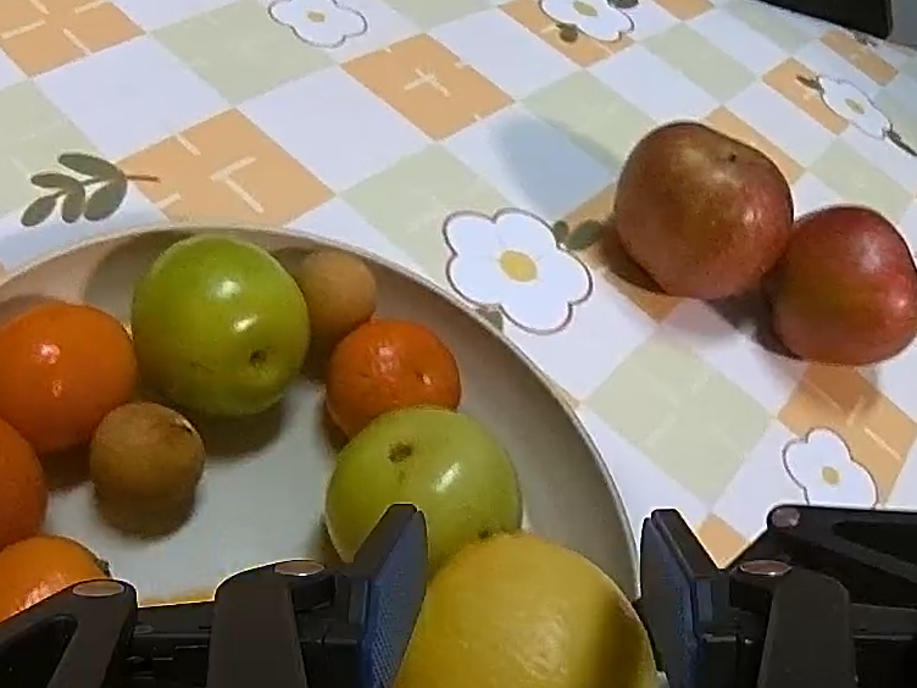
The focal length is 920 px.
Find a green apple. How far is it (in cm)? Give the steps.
Position in the image: (220, 322)
Endpoints: (220, 236), (220, 416)
Apparent span = 416 - 236 = 180 px
Actual span ≈ 4.5 cm
Depth = focal length * actual span / apparent span = 920 * 4.5 / 180 = 23.0 cm
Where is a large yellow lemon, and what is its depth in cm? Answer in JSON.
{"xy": [532, 670], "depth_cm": 14.1}
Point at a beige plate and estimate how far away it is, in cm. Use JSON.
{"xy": [267, 471], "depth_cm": 23.4}
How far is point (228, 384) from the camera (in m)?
0.215
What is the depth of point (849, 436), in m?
0.339
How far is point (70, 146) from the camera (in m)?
0.277
